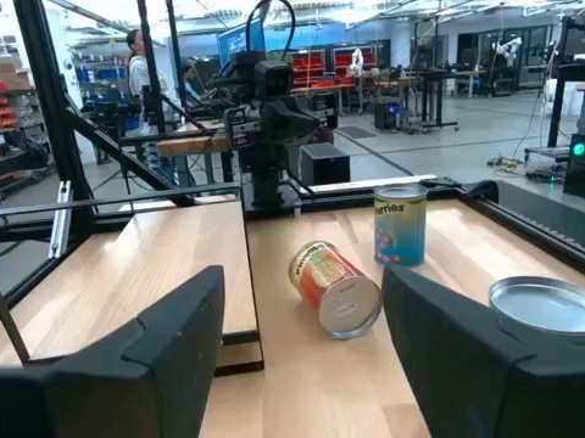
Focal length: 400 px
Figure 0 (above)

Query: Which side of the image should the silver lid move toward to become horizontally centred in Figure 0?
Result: left
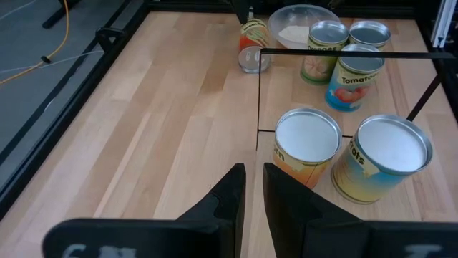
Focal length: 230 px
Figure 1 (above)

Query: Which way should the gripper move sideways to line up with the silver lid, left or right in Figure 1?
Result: right
